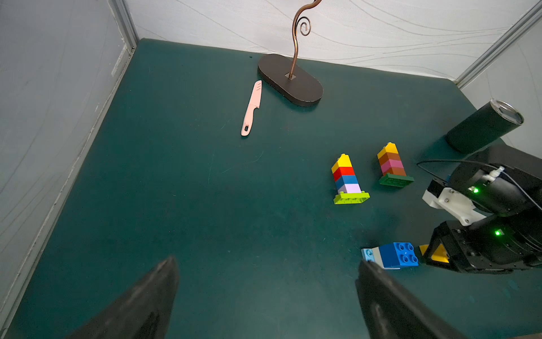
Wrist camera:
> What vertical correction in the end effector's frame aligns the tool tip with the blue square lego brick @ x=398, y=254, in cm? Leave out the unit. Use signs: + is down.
16.6
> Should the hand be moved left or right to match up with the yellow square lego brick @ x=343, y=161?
right
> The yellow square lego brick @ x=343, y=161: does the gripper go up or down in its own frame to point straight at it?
down
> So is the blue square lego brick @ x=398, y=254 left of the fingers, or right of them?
right
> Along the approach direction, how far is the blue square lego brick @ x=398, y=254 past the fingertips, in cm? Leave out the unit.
14.4
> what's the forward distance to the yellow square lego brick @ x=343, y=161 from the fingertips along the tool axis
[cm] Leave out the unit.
30.8
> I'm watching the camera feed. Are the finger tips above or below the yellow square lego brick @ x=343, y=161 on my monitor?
below
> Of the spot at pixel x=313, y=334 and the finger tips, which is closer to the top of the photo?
the finger tips
